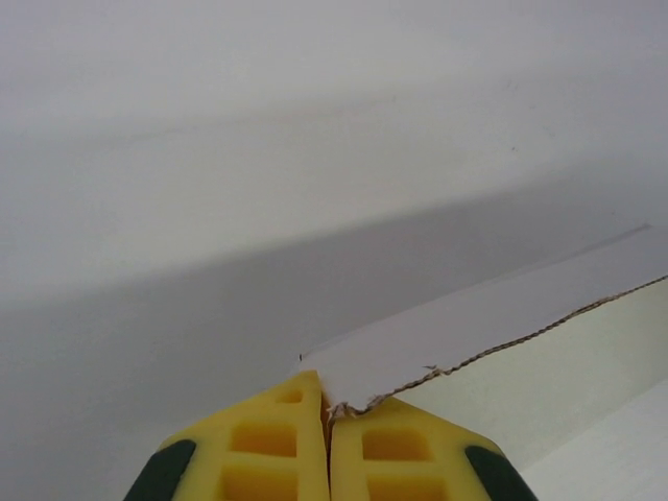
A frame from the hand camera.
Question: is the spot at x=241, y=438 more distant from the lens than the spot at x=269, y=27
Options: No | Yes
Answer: No

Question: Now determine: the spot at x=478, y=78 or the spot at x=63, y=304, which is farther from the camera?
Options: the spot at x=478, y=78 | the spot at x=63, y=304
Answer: the spot at x=478, y=78

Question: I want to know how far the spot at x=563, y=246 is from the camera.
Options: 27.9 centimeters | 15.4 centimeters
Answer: 27.9 centimeters

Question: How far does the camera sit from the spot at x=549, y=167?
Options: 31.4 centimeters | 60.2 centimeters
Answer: 31.4 centimeters

